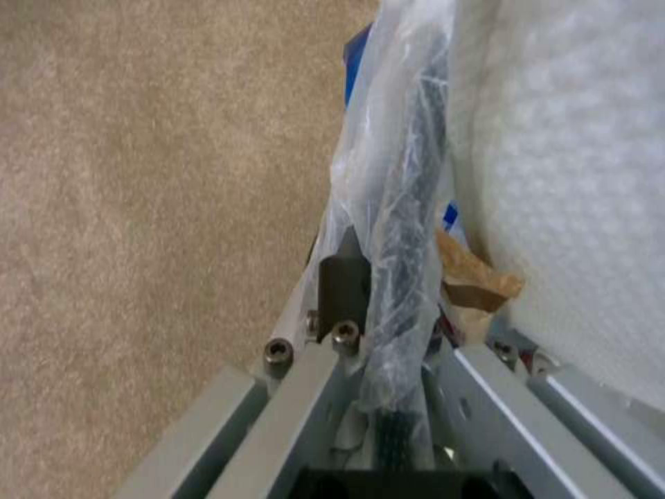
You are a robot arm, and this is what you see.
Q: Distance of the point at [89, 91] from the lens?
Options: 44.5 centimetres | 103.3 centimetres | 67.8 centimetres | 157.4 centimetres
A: 44.5 centimetres
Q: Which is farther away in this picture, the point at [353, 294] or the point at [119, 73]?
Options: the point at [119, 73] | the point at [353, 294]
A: the point at [119, 73]
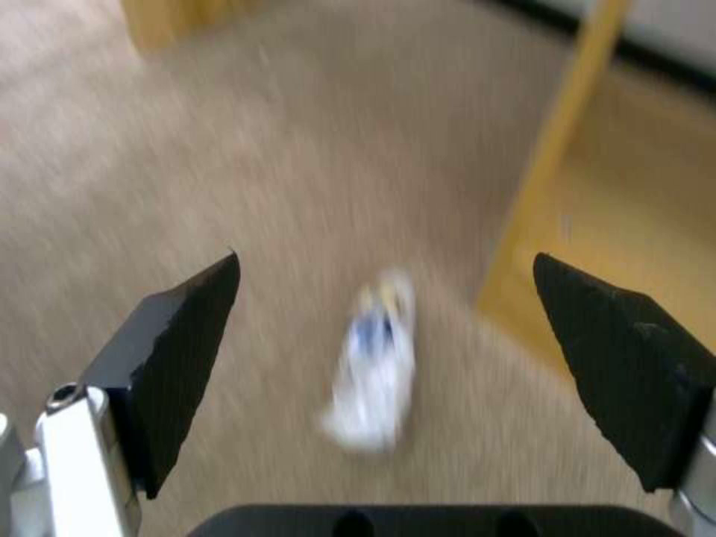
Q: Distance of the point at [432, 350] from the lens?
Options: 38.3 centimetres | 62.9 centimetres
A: 38.3 centimetres
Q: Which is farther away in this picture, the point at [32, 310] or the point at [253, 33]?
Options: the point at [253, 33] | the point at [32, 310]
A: the point at [253, 33]
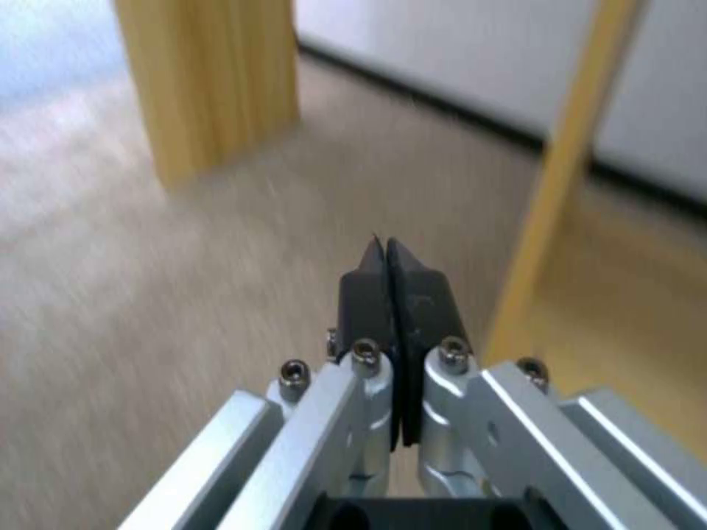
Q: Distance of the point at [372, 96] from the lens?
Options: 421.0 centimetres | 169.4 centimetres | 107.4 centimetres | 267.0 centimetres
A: 107.4 centimetres
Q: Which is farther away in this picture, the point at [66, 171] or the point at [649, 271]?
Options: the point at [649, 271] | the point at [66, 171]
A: the point at [66, 171]
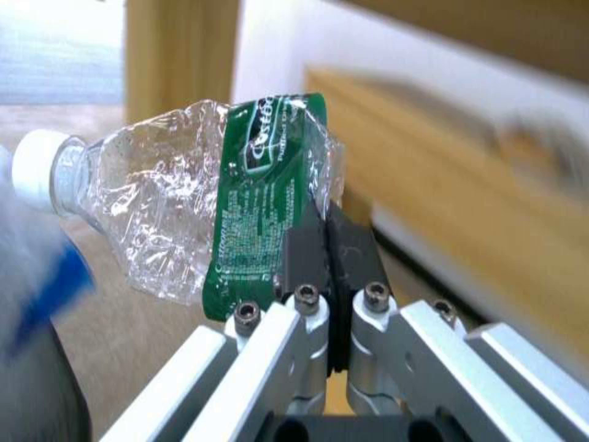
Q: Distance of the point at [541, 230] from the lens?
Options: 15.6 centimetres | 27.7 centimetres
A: 27.7 centimetres
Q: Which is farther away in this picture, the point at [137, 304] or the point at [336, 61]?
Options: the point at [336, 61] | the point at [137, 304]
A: the point at [336, 61]
